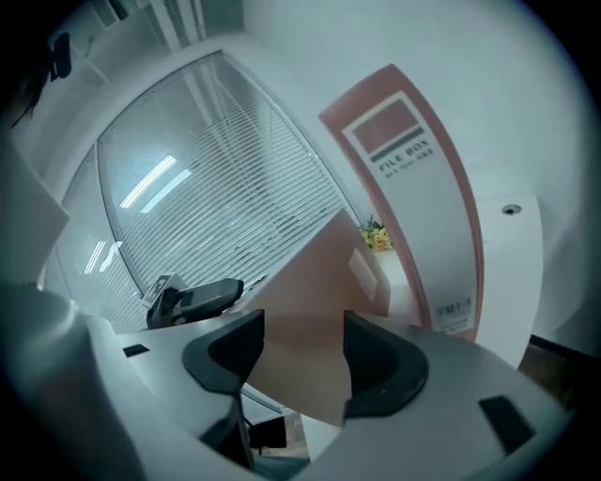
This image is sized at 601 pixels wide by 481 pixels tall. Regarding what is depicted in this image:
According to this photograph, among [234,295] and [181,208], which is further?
[181,208]

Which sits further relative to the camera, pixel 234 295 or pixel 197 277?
pixel 197 277

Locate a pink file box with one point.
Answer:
(423,178)

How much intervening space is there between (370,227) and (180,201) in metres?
0.811

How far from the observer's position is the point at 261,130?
57.7 centimetres

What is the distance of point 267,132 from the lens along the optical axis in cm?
58.4

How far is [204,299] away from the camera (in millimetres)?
111

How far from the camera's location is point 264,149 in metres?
0.583

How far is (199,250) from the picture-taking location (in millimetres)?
534

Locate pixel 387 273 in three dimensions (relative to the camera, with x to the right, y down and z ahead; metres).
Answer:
(0.259, 0.101, 0.384)

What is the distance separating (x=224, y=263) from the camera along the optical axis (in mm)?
558

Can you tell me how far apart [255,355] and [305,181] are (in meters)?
0.649

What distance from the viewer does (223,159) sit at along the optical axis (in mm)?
541

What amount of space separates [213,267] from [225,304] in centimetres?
54.1

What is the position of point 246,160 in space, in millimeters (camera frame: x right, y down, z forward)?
(-246, -360, 566)

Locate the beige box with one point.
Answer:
(301,309)

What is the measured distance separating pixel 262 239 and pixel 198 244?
11.12 inches

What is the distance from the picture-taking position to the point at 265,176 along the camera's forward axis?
0.587 m

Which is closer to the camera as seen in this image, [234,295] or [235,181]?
[234,295]
